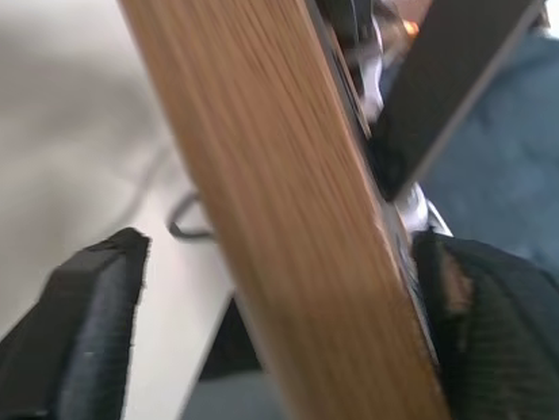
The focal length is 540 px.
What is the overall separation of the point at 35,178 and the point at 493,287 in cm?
21.9

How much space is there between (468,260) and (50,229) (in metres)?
0.207

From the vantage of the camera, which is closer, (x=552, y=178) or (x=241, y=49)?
(x=241, y=49)

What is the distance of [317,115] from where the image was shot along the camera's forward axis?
87mm

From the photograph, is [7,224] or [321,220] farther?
[7,224]

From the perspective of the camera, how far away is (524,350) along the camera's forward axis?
0.224 ft

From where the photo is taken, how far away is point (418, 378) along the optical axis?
0.283 ft

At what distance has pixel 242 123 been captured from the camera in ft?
0.288

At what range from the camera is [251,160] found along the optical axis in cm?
8.8

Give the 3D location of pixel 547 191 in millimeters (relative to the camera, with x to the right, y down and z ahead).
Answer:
(426, -30, 886)

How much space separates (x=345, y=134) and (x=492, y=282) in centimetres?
3.1

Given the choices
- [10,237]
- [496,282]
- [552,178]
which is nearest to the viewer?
[496,282]

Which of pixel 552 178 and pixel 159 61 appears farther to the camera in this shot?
pixel 552 178

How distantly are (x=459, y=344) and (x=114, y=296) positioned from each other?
0.056 meters

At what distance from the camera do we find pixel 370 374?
0.087m

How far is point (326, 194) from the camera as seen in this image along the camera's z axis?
3.42 inches

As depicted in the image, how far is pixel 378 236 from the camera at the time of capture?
8.6 centimetres

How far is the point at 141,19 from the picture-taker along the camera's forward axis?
0.088 metres

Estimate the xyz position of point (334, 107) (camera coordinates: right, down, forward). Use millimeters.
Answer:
(9, -17, 87)

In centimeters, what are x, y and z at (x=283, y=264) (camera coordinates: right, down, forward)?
(0.1, 0.9, 8.7)

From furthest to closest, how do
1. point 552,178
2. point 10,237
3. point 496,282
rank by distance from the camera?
point 552,178
point 10,237
point 496,282

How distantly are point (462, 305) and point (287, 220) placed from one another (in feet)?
0.099
